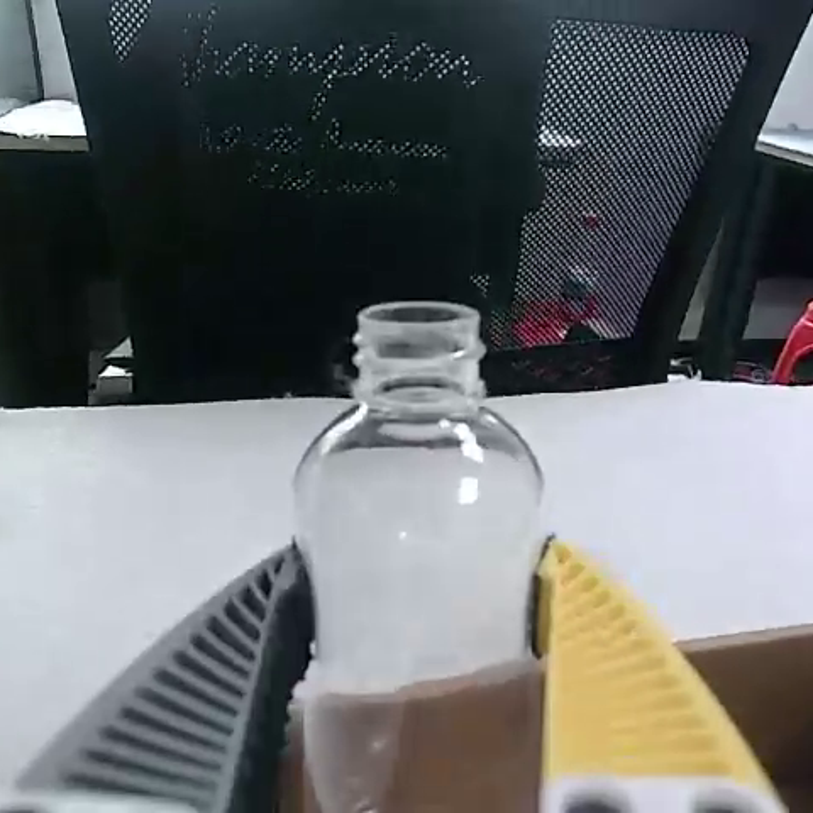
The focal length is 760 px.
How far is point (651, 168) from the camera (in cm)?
53.4
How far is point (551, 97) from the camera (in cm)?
49.4
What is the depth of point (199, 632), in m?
0.10
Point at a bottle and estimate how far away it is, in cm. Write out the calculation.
Location: (417, 490)
Edges: (306, 560), (539, 550)
Size in pixels = √((539 − 306)² + (560 − 550)²) = 233 px
Physical size ≈ 3.6 cm
Depth = focal length × physical size ÷ size in pixels = 760 × 3.6 ÷ 233 = 11.7 cm
